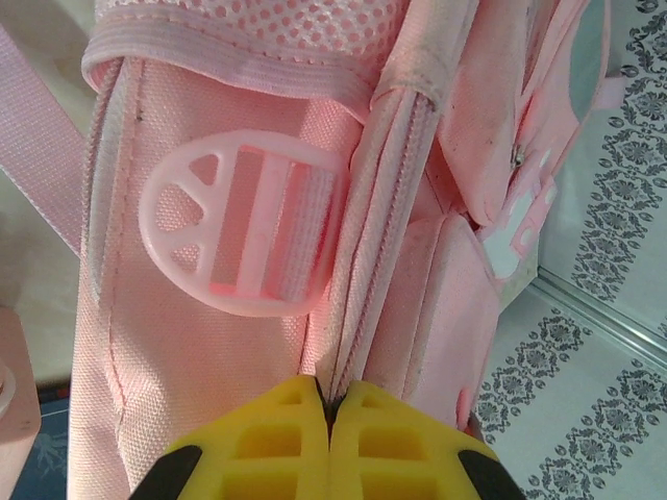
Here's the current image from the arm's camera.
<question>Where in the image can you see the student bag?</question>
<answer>(210, 125)</answer>
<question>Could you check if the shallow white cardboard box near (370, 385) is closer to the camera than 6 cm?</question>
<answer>I can't answer that: there isn't a shallow white cardboard box in the photo.</answer>
